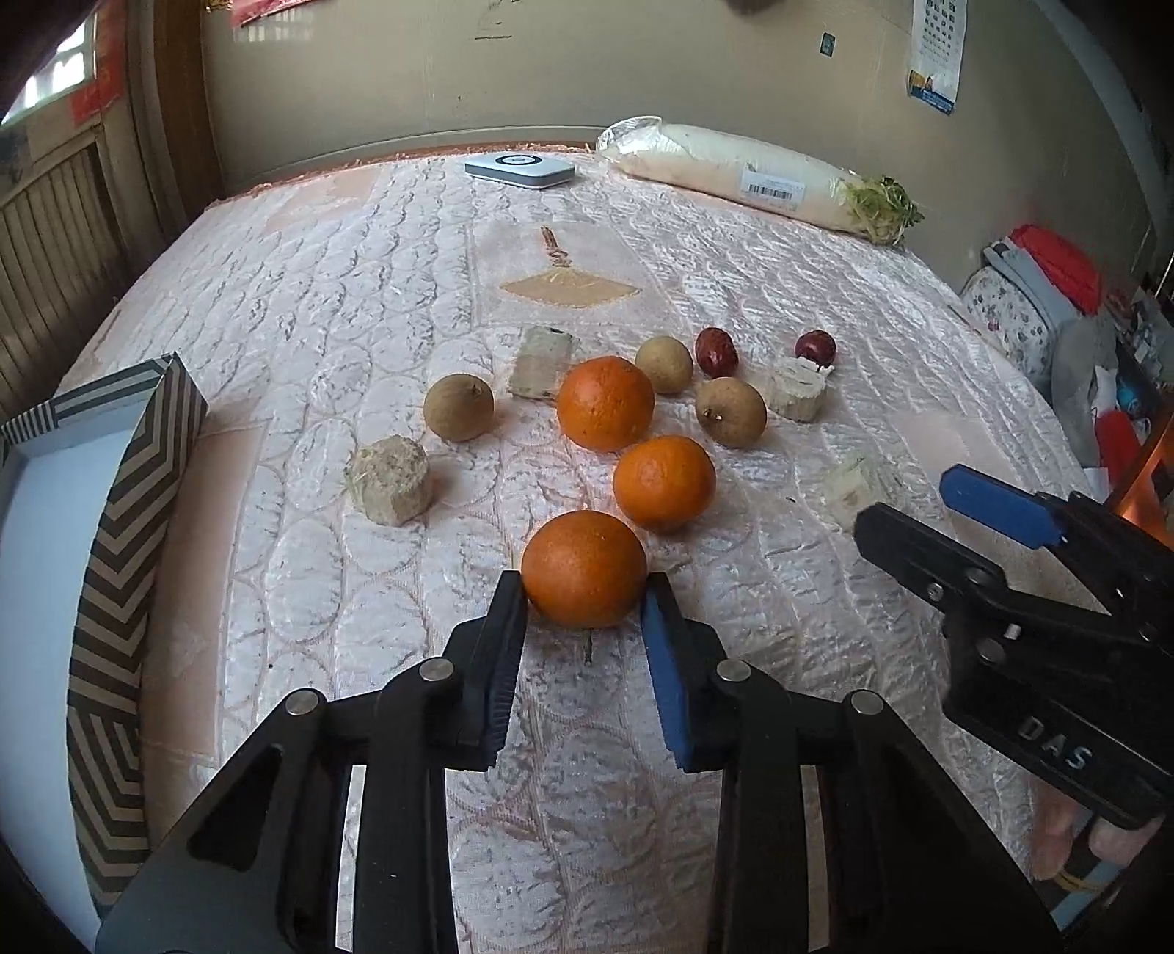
Does the orange located at (585, 568) surpass 2 in in width? Answer: No
